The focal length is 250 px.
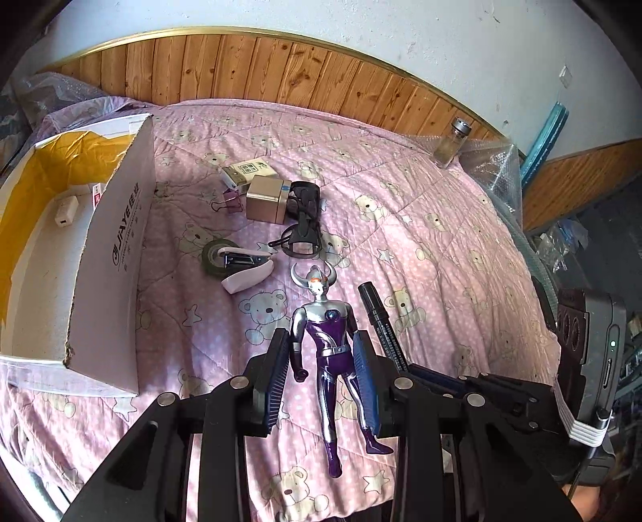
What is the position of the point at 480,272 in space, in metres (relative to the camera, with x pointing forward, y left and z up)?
(0.422, -0.320, 0.001)

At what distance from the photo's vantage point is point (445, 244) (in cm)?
43.4

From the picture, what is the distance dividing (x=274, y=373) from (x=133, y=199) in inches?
9.38

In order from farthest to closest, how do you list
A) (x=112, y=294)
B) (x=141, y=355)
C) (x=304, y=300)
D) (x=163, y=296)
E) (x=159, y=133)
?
(x=159, y=133) → (x=304, y=300) → (x=163, y=296) → (x=141, y=355) → (x=112, y=294)

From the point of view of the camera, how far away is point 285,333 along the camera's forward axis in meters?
0.116

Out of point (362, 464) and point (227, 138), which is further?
point (227, 138)

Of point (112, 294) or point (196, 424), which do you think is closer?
point (196, 424)

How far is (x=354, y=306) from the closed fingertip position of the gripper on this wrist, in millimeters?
166

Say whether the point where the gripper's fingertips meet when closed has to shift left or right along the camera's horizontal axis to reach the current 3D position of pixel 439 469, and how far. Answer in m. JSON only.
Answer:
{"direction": "right", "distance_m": 0.029}

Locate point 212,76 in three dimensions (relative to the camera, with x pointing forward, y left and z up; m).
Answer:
(0.440, 0.279, 0.505)

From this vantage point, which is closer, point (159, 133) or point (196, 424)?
point (196, 424)

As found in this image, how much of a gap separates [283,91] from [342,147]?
24.4 centimetres

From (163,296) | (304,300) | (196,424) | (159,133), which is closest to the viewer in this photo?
(196,424)

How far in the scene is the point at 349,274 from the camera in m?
0.315

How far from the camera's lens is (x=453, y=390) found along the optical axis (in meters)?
0.144

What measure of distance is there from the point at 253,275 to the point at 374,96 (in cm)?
63.5

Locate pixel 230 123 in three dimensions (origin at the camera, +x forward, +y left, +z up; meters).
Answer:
(0.461, 0.205, 0.340)

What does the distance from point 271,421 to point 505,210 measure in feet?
3.333

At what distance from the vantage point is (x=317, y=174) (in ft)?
1.383

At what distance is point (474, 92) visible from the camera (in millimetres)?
529

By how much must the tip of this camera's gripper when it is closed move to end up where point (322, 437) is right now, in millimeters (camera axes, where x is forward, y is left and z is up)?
(65, -2, -121)

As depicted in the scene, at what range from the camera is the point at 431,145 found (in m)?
0.697

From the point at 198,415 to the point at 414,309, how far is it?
0.999 feet

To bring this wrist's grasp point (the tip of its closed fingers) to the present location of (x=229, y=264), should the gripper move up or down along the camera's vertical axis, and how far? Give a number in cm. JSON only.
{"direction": "up", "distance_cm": 4.3}

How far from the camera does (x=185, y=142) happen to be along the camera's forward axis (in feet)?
1.237

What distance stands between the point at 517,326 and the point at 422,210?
1.046 ft

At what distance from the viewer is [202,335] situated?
8.37 inches
